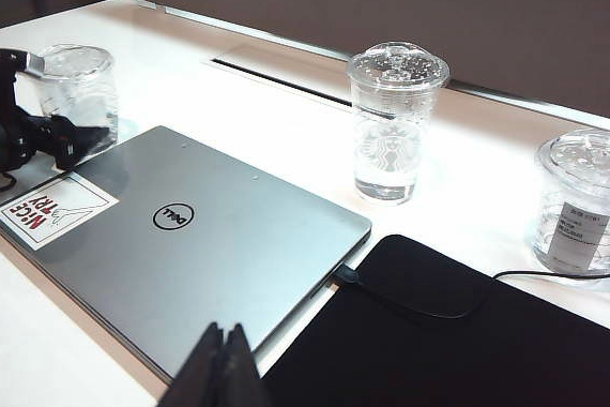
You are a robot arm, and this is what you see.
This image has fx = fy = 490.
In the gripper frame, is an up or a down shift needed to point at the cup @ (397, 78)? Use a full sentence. In the end effector's frame, the vertical direction toward the cup @ (397, 78) is down.
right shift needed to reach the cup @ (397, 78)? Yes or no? yes
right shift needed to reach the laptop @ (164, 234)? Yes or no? no
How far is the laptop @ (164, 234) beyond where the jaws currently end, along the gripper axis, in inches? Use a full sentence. Only counting the approach direction, the laptop @ (164, 234) is forward of the fingertip plane by 11.7 in.
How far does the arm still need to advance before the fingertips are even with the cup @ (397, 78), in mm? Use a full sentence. Ignoring sideways offset, the cup @ (397, 78) is ahead of the fingertips along the approach axis by 358 mm.
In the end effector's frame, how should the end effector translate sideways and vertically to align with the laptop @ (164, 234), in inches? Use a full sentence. To line the gripper up with the laptop @ (164, 234) in its own frame, it should move 4.1 in left and 9.0 in down.
